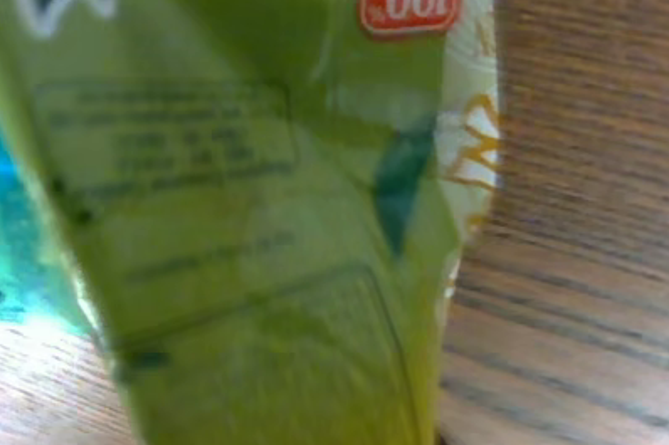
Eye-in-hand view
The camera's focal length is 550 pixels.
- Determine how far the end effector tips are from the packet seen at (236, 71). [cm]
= 6
